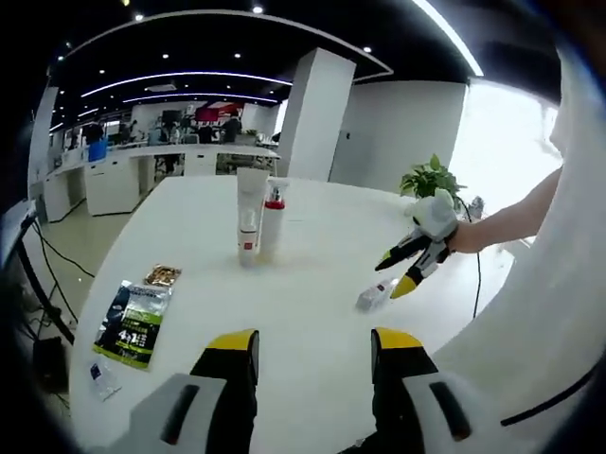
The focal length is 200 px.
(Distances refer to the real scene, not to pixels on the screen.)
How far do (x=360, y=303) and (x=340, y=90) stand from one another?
120.35 inches

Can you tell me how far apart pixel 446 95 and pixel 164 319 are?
3.26 metres

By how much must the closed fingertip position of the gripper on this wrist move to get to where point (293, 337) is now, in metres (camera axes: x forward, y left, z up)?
(0.141, 0.025, -0.091)

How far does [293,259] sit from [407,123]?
2.93 meters

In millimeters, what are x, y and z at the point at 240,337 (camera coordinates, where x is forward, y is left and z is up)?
(93, 39, -52)

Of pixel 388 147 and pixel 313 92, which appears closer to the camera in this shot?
pixel 313 92

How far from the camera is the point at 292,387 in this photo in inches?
7.66

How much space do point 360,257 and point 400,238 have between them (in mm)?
268

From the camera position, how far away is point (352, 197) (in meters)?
1.08

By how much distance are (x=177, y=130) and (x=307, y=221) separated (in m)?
4.90

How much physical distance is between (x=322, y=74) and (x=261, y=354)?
3.11m

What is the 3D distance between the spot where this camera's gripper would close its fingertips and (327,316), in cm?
20.6

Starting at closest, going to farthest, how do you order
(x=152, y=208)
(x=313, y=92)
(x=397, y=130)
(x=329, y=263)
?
(x=329, y=263), (x=152, y=208), (x=313, y=92), (x=397, y=130)

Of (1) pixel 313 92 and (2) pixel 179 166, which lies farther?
(2) pixel 179 166

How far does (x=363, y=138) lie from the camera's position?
3054mm

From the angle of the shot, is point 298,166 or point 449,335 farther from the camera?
point 298,166

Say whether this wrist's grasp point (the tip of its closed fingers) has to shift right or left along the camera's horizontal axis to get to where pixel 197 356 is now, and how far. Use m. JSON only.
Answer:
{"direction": "left", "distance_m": 0.146}

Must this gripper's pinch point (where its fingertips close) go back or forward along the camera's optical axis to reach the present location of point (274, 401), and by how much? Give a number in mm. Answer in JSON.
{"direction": "forward", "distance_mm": 48}

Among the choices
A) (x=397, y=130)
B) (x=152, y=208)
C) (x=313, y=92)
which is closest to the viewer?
(x=152, y=208)

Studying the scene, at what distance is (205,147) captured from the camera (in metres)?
2.37

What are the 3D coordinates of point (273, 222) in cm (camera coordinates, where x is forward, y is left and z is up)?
(37.5, 7.4, 3.2)

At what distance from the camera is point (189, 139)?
3.05 m

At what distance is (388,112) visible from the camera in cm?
255.0

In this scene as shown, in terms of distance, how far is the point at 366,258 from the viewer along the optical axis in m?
0.51

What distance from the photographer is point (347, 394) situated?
19.4cm

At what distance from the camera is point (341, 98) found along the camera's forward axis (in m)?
2.40

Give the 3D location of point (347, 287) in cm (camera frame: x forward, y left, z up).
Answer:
(39.2, -7.0, -9.6)
